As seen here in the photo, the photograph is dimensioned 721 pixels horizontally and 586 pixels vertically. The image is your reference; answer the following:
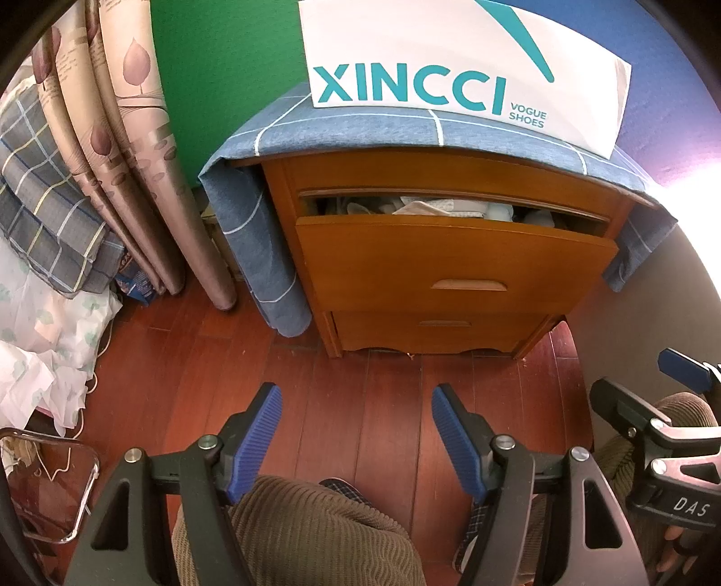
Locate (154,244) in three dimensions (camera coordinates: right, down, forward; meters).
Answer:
(-0.536, -0.177, 0.578)

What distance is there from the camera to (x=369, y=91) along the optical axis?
18.2cm

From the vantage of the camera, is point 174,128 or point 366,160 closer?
point 366,160

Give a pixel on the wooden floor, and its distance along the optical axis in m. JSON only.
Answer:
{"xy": [392, 383], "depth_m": 0.555}

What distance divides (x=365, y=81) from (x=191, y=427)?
68.6cm

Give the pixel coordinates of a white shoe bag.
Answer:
(460,68)

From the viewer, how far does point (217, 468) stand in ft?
0.210

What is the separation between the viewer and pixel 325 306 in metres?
0.368

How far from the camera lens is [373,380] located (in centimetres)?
56.1

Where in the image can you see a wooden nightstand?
(451, 325)

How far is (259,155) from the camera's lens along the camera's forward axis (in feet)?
0.544

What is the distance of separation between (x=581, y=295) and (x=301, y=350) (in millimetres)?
556

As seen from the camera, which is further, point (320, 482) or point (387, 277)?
point (320, 482)

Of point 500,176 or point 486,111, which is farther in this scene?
point 500,176

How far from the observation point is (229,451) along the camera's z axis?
0.068 meters

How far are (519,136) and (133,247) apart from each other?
0.830 meters

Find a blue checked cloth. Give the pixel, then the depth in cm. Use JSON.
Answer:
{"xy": [361, 131], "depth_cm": 15.8}

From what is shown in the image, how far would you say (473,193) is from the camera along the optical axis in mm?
245

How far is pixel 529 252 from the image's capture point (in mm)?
250

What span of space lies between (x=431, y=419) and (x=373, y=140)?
49.6 centimetres

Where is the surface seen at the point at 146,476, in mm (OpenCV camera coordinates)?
(-62, 49, 53)
